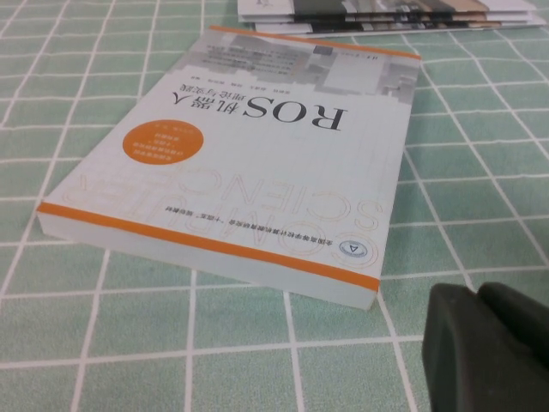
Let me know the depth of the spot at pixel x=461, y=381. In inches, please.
About 2.8 in from the camera.
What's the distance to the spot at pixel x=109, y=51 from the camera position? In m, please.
Somewhere near 0.484 m.
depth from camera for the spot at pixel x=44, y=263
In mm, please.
The depth is 288 mm.
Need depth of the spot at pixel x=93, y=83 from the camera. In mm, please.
439 mm, roughly.
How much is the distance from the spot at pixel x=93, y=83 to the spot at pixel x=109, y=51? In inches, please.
~2.4 in
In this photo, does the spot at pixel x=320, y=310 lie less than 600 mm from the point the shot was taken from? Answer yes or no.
Yes
